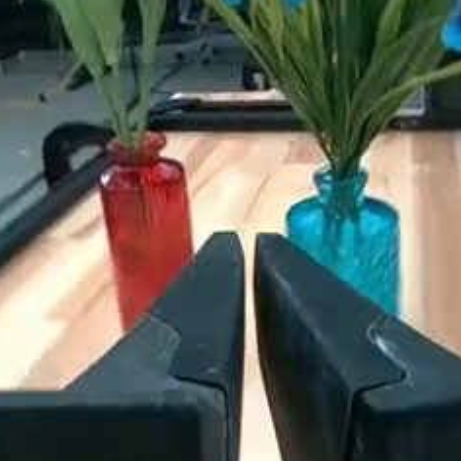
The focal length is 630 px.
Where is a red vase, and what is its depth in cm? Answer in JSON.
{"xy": [145, 198], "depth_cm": 36.3}
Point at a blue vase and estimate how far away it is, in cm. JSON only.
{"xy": [340, 225], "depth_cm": 34.7}
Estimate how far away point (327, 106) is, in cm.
32.0
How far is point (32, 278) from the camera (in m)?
0.50
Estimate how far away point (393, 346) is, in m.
0.07
